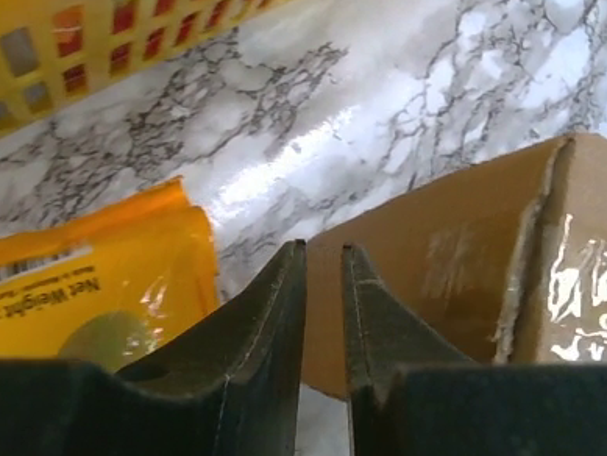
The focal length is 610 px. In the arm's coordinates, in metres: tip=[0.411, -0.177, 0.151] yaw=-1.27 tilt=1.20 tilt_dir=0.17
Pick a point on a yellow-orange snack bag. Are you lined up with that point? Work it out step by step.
Yellow-orange snack bag: pixel (100, 289)
Going straight down, the gripper lands at: (236, 308)
Gap right in the picture ≈ -0.053 m
Gap up in the picture ≈ -0.003 m
Picture right, in the arm's axes = (cos(yaw), sin(yaw)) = (cos(-1.27), sin(-1.27)) = (0.296, -0.955)
Picture up, in the arm's axes = (-sin(yaw), cos(yaw)) = (0.955, 0.296)
Move = gap right × picture right + gap up × picture up = -0.053 × (0.296, -0.955) + (-0.003) × (0.955, 0.296) = (-0.019, 0.050) m
Target = tip + move = (0.411, -0.177) + (-0.019, 0.050) = (0.392, -0.127) m
Length of the move = √((-0.019)² + 0.050²) = 0.053 m
Lined up (within 0.02 m)? 0.053 ≥ 0.02, so no
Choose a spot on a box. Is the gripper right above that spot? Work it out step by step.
Box: pixel (560, 250)
Going straight down, the gripper lands at: (236, 308)
Gap right in the picture ≈ 0.023 m
Gap up in the picture ≈ -0.008 m (measured parallel to the ground, though from here the point appears above the landing spot)
Picture right, in the arm's axes = (cos(yaw), sin(yaw)) = (cos(-1.27), sin(-1.27)) = (0.296, -0.955)
Picture up, in the arm's axes = (-sin(yaw), cos(yaw)) = (0.955, 0.296)
Move = gap right × picture right + gap up × picture up = 0.023 × (0.296, -0.955) + (-0.008) × (0.955, 0.296) = (-0.001, -0.024) m
Target = tip + move = (0.411, -0.177) + (-0.001, -0.024) = (0.410, -0.201) m
Length of the move = √((-0.001)² + (-0.024)²) = 0.024 m
Lined up (within 0.02 m)? 0.024 ≥ 0.02, so no
